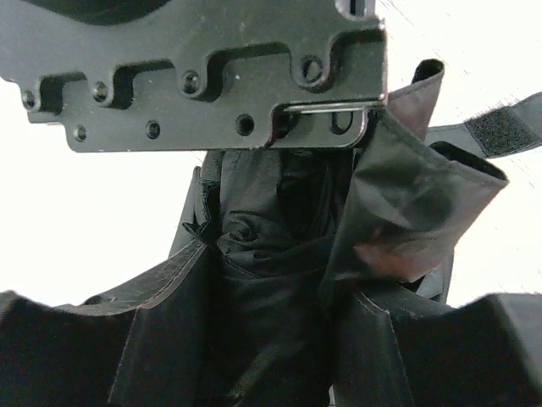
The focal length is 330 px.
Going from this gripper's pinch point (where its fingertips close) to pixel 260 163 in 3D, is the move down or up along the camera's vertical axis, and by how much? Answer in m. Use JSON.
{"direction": "up", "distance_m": 0.031}

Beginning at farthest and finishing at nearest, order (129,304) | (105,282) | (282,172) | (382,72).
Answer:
(105,282) → (282,172) → (129,304) → (382,72)

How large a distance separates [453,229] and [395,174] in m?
0.021

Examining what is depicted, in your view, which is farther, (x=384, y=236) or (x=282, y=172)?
(x=282, y=172)

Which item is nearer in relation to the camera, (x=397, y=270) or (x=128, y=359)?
(x=128, y=359)

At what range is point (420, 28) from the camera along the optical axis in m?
0.167

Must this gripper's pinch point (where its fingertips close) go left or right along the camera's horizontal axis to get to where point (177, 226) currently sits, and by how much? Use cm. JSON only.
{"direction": "left", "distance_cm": 4.1}

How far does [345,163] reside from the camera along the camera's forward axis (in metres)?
0.103

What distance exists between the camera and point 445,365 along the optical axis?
0.051 meters

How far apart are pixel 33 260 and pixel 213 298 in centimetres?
10.1

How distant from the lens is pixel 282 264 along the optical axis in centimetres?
10.8

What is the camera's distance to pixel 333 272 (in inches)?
3.61

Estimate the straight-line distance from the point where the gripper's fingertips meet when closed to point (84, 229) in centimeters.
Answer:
8.8

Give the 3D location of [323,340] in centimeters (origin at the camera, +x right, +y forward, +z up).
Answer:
(1.7, 11.2, -4.6)

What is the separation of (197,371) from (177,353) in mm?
25

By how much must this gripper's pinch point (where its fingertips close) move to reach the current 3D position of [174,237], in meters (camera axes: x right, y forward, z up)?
(-0.044, 0.008, 0.001)

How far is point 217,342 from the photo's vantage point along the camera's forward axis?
0.391ft

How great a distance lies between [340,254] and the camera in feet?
0.285

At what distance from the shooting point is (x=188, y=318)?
0.106m

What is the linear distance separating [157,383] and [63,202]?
0.376ft

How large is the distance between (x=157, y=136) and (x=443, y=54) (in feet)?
0.533

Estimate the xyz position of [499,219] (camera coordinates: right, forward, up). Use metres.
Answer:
(0.112, 0.161, -0.008)

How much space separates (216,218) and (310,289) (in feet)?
0.141

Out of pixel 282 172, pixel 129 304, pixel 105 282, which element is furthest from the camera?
pixel 105 282

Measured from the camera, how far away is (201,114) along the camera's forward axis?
0.057 meters

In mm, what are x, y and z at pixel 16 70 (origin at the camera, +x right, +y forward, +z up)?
(-52, 67, 27)
